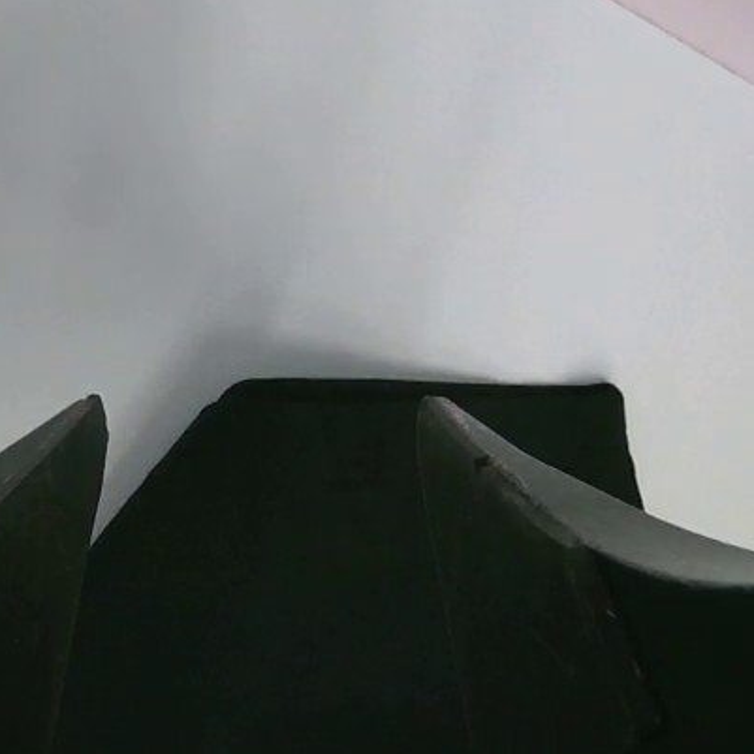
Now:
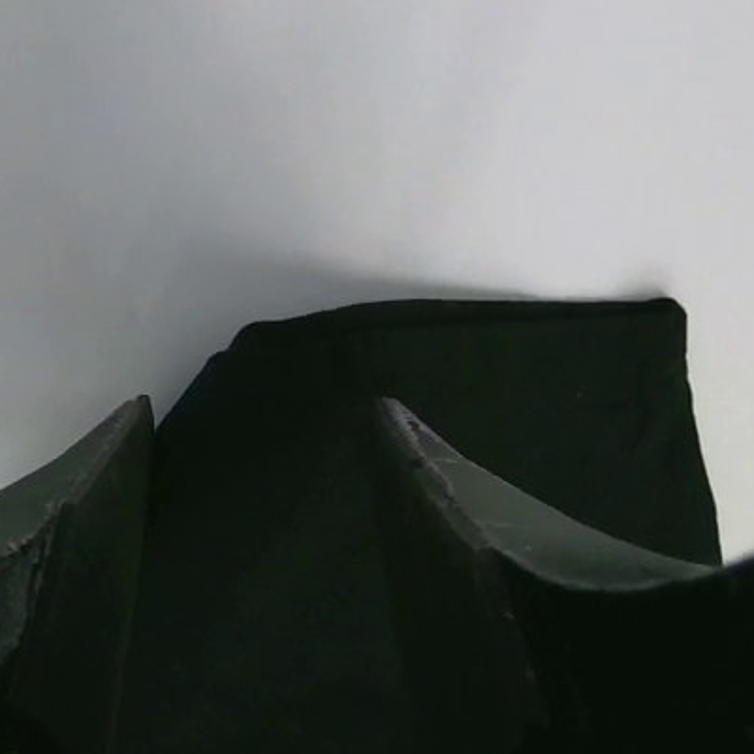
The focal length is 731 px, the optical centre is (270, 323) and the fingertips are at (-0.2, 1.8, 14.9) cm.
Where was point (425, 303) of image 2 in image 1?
[403, 382]
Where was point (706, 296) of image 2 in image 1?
[639, 383]
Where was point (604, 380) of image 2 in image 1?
[555, 449]
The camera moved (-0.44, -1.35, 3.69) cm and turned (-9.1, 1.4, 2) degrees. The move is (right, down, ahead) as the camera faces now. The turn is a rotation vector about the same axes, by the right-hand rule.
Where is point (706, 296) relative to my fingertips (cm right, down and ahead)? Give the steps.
Match in image 1: (639, 383)
Lens distortion: small
With the camera's turn undone = (639, 383) rotated by (9.1, -1.4, -2) degrees = (617, 254)
Parallax in x = 617 - 706 = -89 px
Pixels from centre = 617 - 270 = 347 px
Depth = (focal length * move right - pixels from centre * move ahead) / parallax = (731 * (-0.44) - 347 * 3.69) / (-89) = (-321.64 - 1280.43) / (-89) = -1602.07 / (-89) = 18.0 cm
Right of the camera ≈ 10.9 cm
Down from the camera ≈ -0.7 cm
From the fingertips = (right, down, depth) - fingertips = (10.9, -0.7, 18.0) - (-0.2, 1.8, 14.9) = (11.1, -2.5, 3.1) cm
Would closing now pinch that exact spot? no
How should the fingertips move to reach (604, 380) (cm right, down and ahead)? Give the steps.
Match in image 1: (555, 449)
Lens distortion: small
With the camera's turn undone = (555, 449) rotated by (9.1, -1.4, -2) degrees = (533, 322)
Parallax in x = 533 - 604 = -71 px
Pixels from centre = 533 - 270 = 263 px
Depth = (focal length * move right - pixels from centre * move ahead) / parallax = (731 * (-0.44) - 263 * 3.69) / (-71) = (-321.64 - 970.47) / (-71) = -1292.11 / (-71) = 18.2 cm
Right of the camera = (x - centre x) * depth / focal length = (604 - 270) * 18.2 / 731 = 8.3 cm
Down from the camera = (y - centre y) * depth / focal length = (380 - 323) * 18.2 / 731 = 1.4 cm
From the fingertips = (right, down, depth) - fingertips = (8.3, 1.4, 18.2) - (-0.2, 1.8, 14.9) = (8.5, -0.4, 3.3) cm
Would closing now pinch that exact spot? no
